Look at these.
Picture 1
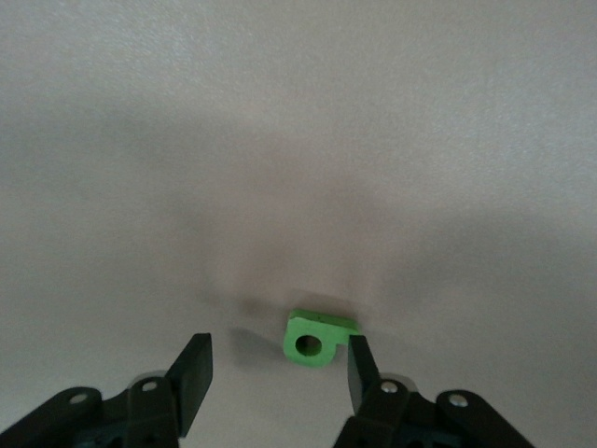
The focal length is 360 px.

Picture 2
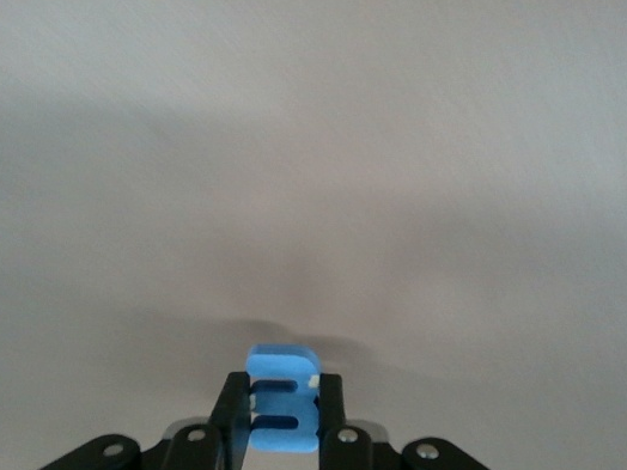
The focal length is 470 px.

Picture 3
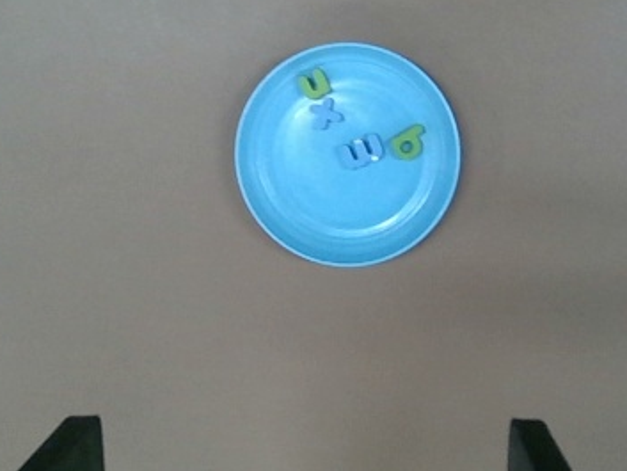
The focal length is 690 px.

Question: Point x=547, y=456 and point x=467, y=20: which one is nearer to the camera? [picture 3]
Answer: point x=547, y=456

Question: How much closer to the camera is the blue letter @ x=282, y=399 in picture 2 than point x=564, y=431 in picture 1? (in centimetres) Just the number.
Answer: 2.3

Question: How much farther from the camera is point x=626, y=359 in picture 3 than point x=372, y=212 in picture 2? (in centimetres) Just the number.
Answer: 48.7

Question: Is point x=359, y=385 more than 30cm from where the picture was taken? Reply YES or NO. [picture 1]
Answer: NO

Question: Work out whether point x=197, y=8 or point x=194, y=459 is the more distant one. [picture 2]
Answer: point x=197, y=8

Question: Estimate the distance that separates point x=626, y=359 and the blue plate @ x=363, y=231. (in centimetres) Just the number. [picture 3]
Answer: 28.3

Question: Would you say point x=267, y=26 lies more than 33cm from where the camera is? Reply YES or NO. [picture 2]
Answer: NO

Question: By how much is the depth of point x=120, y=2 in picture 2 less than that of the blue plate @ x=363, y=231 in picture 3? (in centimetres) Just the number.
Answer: 47.9

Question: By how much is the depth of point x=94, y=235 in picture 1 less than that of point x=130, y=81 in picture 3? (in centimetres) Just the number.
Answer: 47.4

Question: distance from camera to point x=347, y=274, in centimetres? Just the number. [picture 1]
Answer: 16.0

